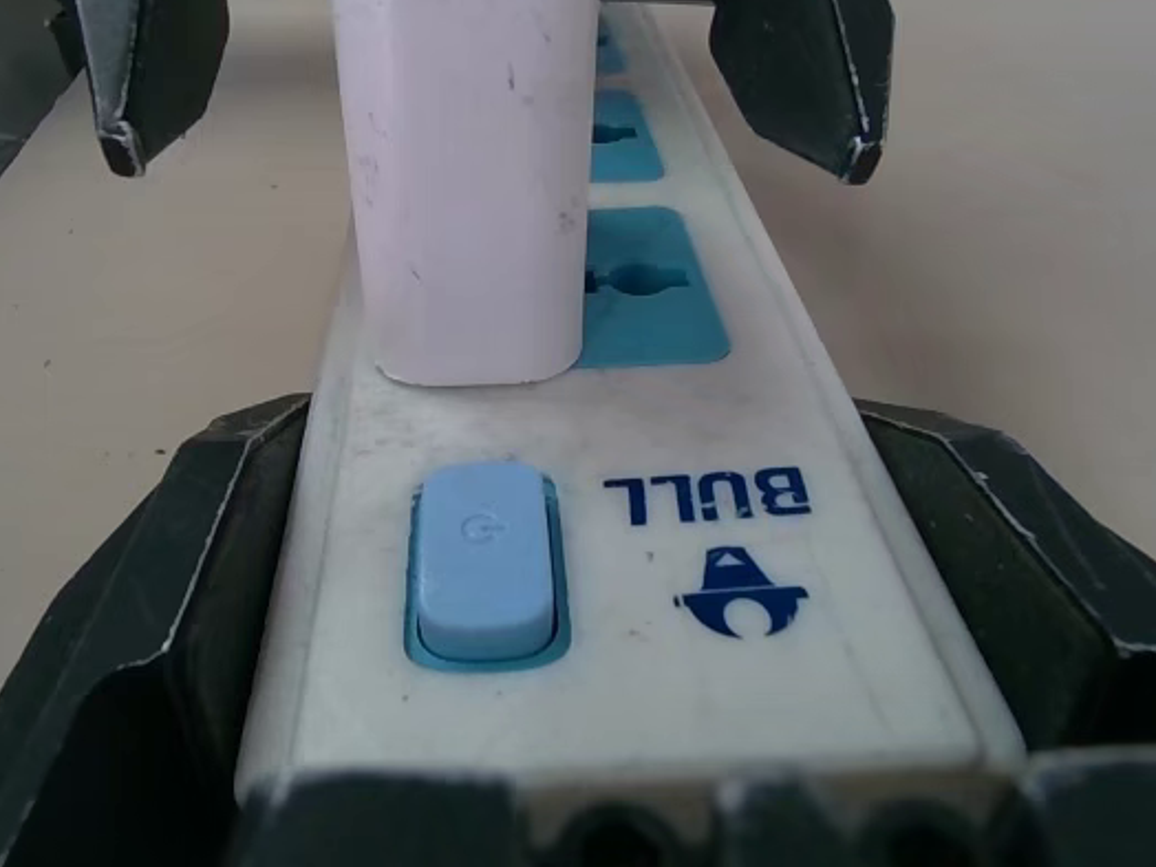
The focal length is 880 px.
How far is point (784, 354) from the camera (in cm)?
9.4
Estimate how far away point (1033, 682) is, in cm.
6.5
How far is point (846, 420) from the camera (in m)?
0.085
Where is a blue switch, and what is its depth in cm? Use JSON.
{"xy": [484, 570], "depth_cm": 6.9}
